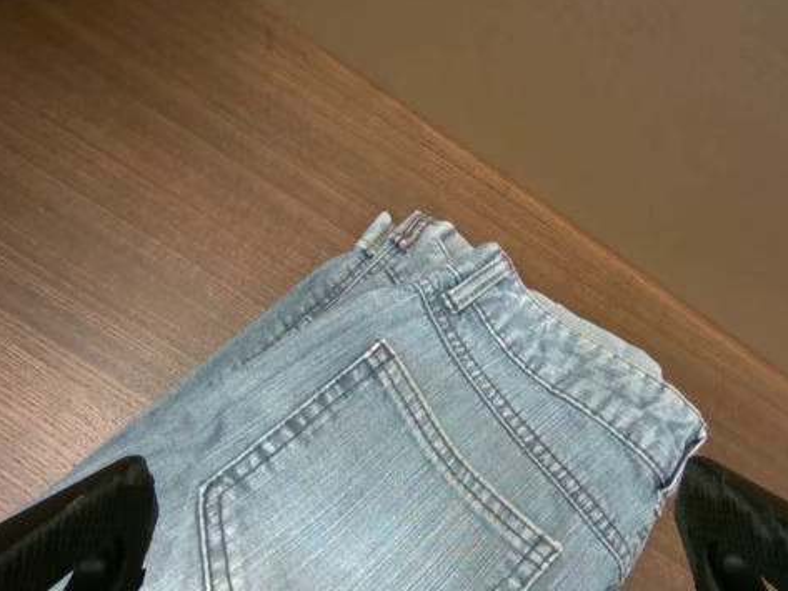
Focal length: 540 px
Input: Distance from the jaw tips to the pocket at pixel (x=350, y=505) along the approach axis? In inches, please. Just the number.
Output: 4.2
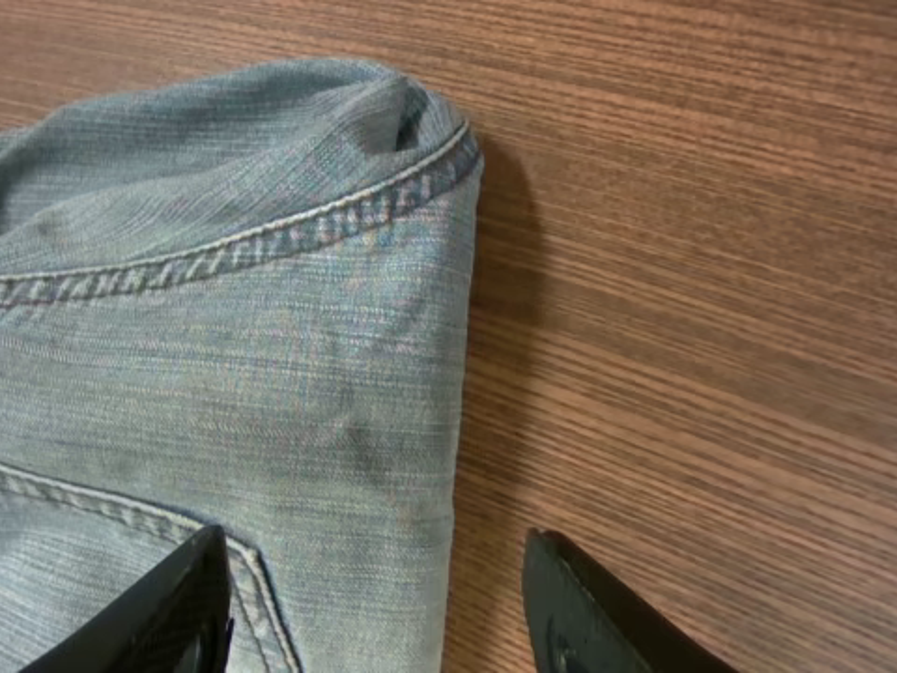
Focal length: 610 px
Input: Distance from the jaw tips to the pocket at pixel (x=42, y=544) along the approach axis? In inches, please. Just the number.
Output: 3.0
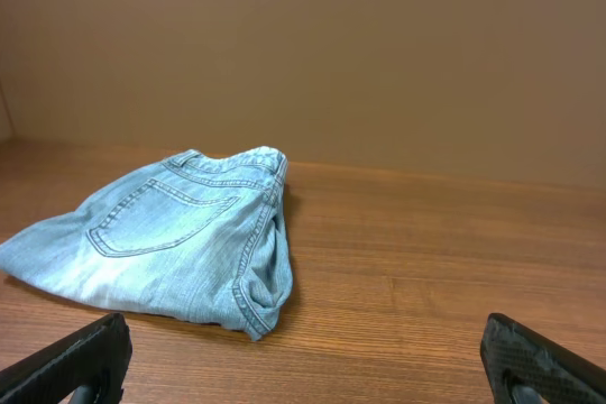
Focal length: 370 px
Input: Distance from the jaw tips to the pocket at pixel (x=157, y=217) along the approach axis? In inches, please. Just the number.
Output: 10.9
